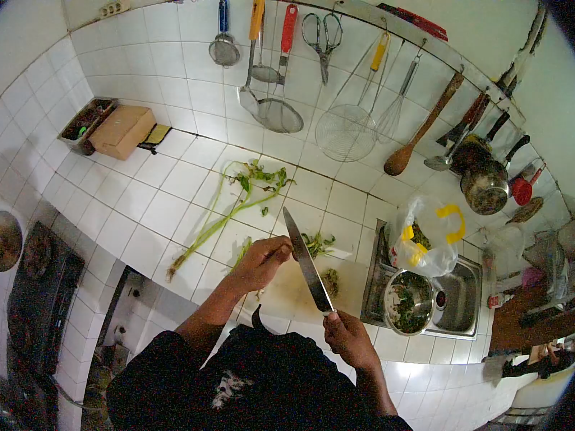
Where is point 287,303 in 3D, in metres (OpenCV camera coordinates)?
(0.001, 0.274, 0.654)

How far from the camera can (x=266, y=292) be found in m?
0.66

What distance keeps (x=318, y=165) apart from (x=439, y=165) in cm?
44.8

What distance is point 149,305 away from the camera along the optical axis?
4.009 ft

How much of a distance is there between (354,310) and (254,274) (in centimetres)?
45.9

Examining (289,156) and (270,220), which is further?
(289,156)

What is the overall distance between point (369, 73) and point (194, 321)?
0.68 metres

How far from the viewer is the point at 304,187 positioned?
834 mm

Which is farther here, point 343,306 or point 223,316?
point 343,306

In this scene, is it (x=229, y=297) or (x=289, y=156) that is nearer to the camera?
(x=229, y=297)

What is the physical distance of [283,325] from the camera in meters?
0.61

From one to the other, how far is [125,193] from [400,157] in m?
1.01

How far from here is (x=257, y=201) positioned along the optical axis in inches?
30.65

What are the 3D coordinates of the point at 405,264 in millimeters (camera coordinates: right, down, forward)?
(342, 143, 569)

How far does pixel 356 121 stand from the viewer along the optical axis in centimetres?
59.2

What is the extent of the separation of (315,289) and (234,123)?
678 millimetres

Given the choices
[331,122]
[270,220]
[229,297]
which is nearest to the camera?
[229,297]

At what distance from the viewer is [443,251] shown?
0.59 metres

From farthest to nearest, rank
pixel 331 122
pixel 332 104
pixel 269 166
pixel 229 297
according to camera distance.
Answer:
pixel 269 166
pixel 331 122
pixel 332 104
pixel 229 297

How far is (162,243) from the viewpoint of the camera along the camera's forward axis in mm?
655

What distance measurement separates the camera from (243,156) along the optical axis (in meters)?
0.84

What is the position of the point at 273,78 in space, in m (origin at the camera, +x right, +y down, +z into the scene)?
(-0.033, -0.374, 0.524)

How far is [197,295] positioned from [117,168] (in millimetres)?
667
